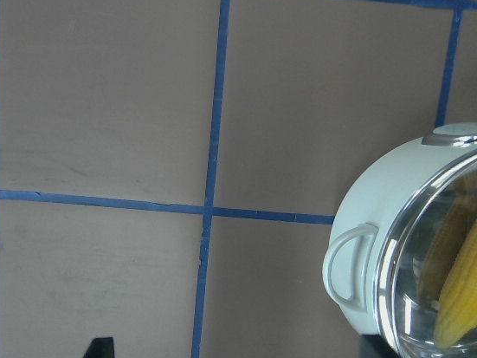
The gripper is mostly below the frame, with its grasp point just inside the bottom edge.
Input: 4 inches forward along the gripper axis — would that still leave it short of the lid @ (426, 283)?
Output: Yes
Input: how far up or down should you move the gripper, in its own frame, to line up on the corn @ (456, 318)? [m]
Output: Shift 0.078 meters down.
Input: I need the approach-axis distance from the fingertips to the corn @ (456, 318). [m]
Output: The corn @ (456, 318): 0.212 meters.
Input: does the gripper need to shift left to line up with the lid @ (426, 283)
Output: No
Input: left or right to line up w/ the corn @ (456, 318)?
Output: Pretty sure it's right.
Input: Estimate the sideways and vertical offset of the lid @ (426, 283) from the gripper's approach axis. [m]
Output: You'd move 0.217 meters right and 0.054 meters down.
